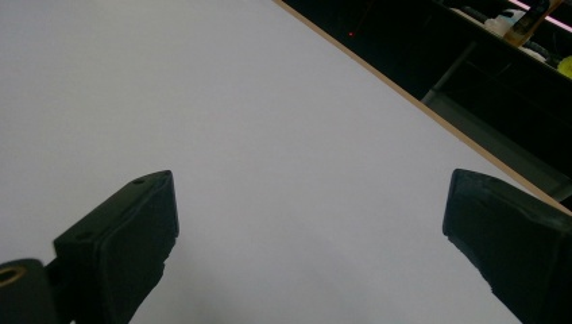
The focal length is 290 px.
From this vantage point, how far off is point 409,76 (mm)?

1660mm.

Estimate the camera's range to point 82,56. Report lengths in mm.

217mm.

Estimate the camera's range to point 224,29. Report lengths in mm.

351mm.

